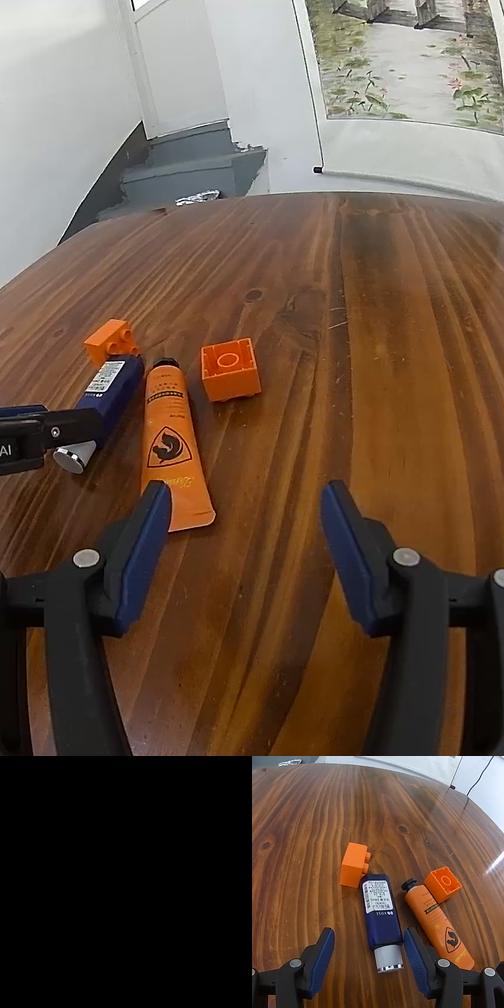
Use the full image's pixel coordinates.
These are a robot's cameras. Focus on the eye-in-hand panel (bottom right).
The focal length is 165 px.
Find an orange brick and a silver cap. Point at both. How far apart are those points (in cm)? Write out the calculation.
Orange brick: at (354, 864), depth ≈ 14.4 cm
Silver cap: at (389, 958), depth ≈ 11.2 cm
Difference in the image plane ≈ 7.8 cm
Depth difference = 14.4 - 11.2 = 3.2 cm
Total distance = sqrt(difference in the image plane^2 + depth difference^2) = sqrt(7.8^2 + 3.2^2) = 8.4 cm
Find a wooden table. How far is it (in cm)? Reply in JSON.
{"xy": [263, 871], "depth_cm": 15.7}
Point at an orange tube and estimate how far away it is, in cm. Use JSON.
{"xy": [437, 921], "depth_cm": 13.7}
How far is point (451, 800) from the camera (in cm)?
43.3
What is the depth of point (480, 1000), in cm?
4.8
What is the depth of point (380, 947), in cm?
11.8
